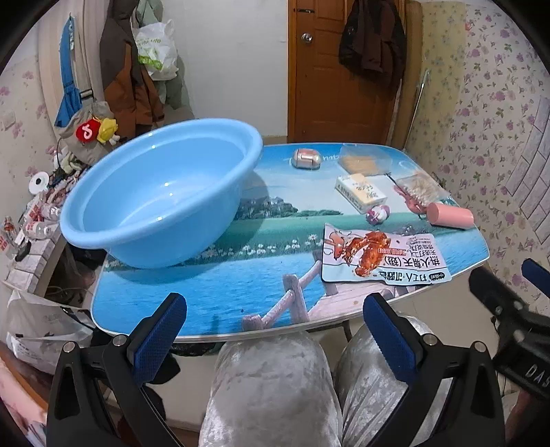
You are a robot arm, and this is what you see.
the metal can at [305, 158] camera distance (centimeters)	31.3
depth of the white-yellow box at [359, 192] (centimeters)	25.1
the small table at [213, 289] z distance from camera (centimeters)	18.4
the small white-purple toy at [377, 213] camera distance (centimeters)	22.8
